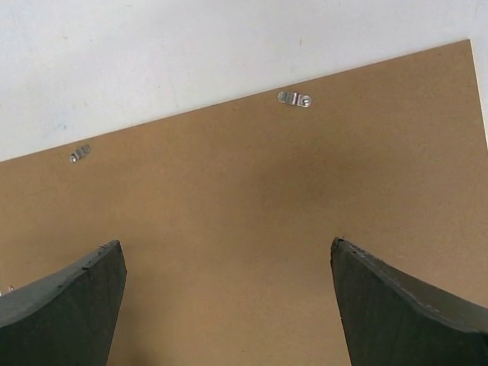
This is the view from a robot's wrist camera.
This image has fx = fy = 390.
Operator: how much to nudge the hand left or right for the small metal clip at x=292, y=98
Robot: Should be 0.05 m right.
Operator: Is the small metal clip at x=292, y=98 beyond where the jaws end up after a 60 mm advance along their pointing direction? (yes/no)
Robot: yes
